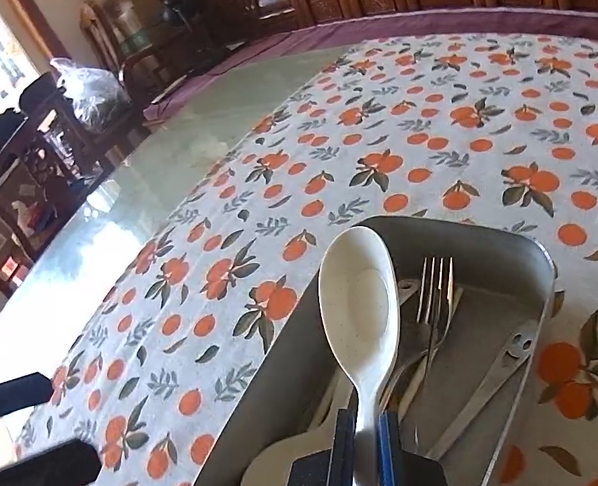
The z-distance from the camera to the surface at (153, 361) is 0.320 m.
Between the surface at (312, 381) and the tray at (260, 400), the lens is nearest to the tray at (260, 400).
The large white spoon at (361, 299) lies at a distance from the tray at (260, 400) of about 0.084 m.
In camera coordinates, the large white spoon at (361, 299) has a depth of 0.153 m.
